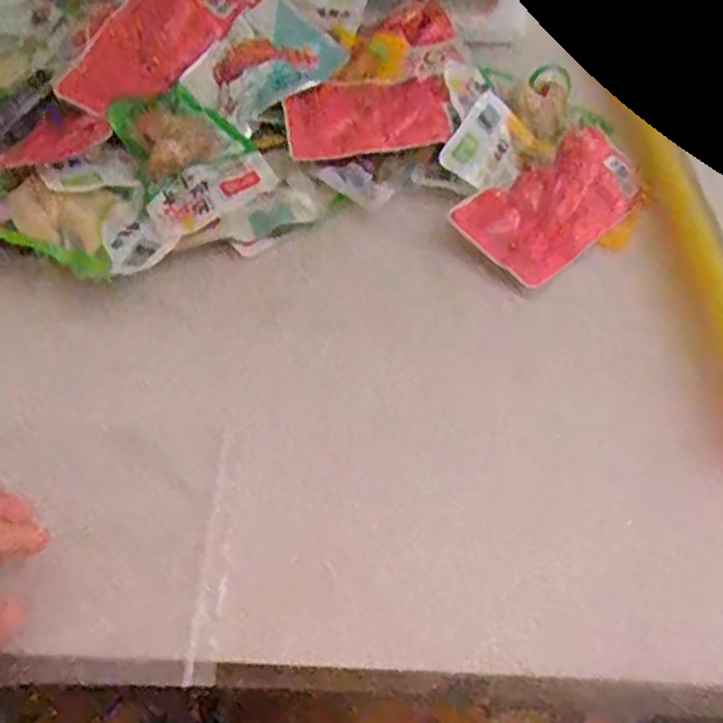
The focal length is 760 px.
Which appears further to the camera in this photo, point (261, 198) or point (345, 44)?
point (345, 44)

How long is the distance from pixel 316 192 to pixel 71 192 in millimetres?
158

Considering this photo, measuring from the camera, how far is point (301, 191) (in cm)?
50.7

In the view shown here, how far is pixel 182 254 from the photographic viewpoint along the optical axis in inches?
18.64

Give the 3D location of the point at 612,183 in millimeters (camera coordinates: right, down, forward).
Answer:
(168, -119, 509)

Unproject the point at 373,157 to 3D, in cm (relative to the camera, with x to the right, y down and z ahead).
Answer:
(0.8, -14.1, 52.5)

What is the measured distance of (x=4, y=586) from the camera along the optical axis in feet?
1.096

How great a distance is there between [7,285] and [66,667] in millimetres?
247

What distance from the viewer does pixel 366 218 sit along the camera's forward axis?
1.644ft

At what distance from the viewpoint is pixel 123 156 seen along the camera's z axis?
503 millimetres

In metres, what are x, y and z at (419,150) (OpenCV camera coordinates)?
(0.040, -0.146, 0.528)

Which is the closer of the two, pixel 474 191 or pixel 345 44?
pixel 474 191

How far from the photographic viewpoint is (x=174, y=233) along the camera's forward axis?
0.476 m

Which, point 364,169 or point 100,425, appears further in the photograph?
point 364,169

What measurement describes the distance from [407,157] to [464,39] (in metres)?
0.161

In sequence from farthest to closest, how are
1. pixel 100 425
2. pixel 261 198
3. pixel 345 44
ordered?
pixel 345 44, pixel 261 198, pixel 100 425

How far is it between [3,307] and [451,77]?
1.129 feet

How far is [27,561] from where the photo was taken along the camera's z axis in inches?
13.67

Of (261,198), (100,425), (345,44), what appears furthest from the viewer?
(345,44)

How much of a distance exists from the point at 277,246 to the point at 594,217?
208 mm

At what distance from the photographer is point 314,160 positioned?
0.524m

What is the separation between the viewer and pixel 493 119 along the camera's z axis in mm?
537

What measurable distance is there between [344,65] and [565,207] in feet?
0.632
